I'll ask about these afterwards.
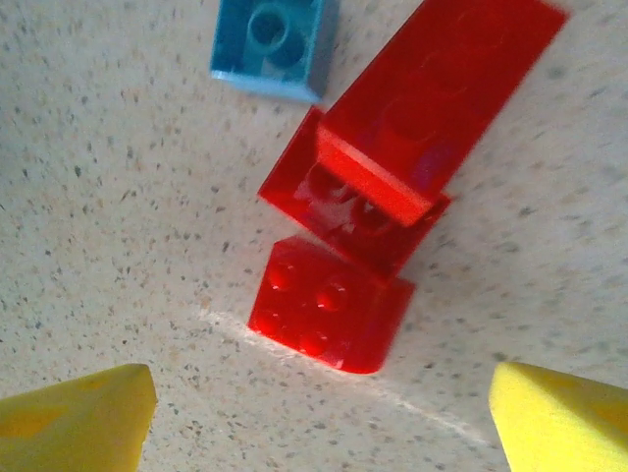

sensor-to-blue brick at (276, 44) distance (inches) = 4.4
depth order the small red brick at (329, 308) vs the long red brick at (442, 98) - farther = small red brick
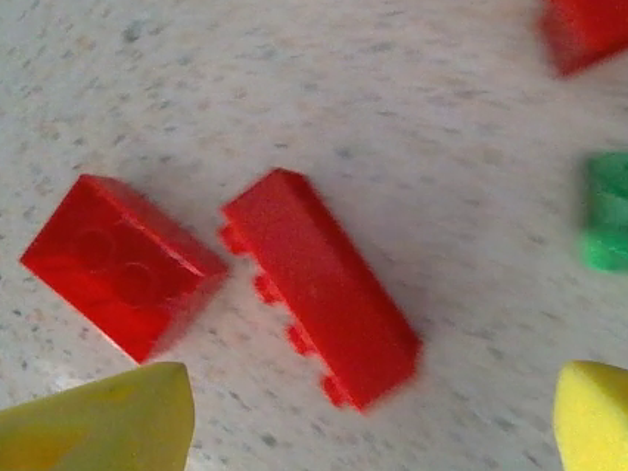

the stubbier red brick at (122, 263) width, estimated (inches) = 1.9
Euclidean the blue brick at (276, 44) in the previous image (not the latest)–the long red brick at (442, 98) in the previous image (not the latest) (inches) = 2.1
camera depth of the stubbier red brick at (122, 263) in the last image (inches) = 6.3
